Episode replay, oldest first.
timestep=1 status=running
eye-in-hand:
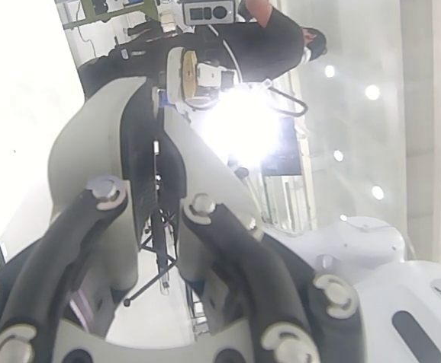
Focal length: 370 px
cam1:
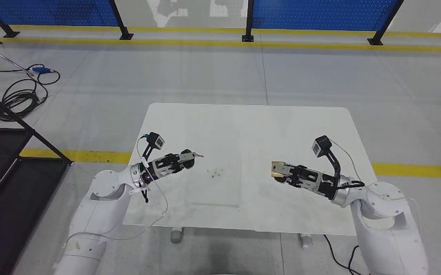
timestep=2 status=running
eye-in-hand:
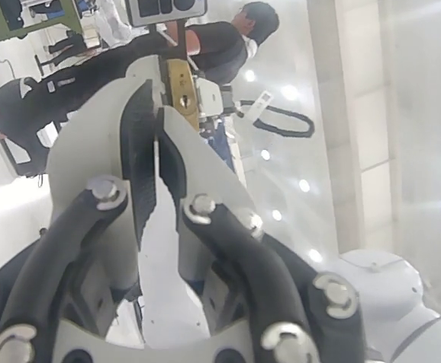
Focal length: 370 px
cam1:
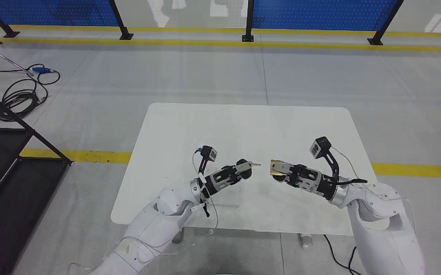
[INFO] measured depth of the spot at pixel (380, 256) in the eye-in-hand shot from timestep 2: 23.1 in
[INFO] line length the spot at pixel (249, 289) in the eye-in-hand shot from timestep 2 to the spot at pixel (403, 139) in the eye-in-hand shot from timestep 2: 183.3 in
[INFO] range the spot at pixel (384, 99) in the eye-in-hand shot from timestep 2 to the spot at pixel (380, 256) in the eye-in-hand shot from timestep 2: 160.6 in
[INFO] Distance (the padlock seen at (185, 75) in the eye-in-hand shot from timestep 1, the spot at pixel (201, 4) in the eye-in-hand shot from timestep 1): 5.3 in
